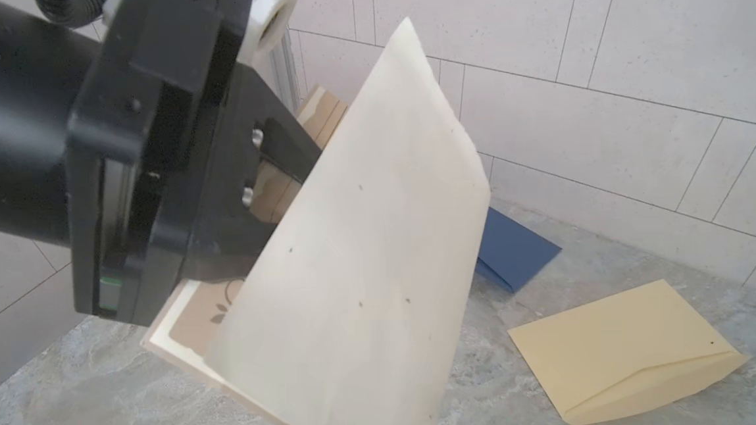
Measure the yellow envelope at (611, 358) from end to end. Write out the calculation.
Physical span ~ 21.9 cm
Edge pixels: (540, 382), (711, 326)
Span in the image = sqrt((711 - 540)**2 + (382 - 326)**2) = 180 px
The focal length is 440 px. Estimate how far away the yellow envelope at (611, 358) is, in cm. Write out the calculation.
Distance = focal length * physical span / span in the image = 440 * 21.9 / 180 = 53.5 cm
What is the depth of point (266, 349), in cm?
12.8
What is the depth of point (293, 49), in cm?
81.1
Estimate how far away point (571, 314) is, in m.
0.55
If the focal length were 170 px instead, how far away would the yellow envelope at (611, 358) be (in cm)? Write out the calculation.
Distance = focal length * physical span / span in the image = 170 * 21.9 / 180 = 20.7 cm
